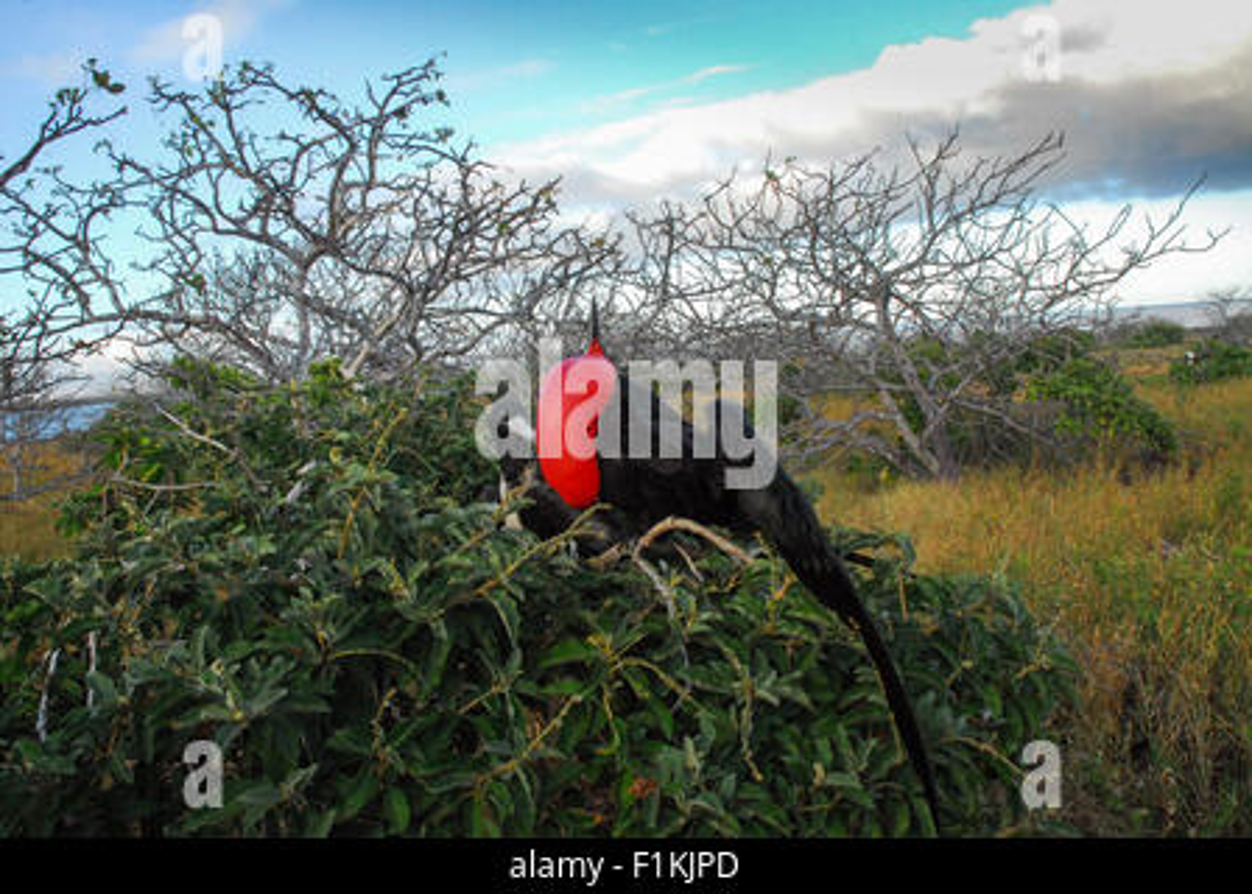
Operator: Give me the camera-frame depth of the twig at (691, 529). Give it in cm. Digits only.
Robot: 108.8
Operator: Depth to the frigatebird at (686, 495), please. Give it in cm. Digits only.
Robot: 128.7
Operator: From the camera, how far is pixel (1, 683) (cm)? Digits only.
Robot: 111.7
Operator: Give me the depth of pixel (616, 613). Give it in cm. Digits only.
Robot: 108.6
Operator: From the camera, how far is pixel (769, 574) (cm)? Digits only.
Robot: 115.7
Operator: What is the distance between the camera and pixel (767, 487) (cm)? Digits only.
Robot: 118.0
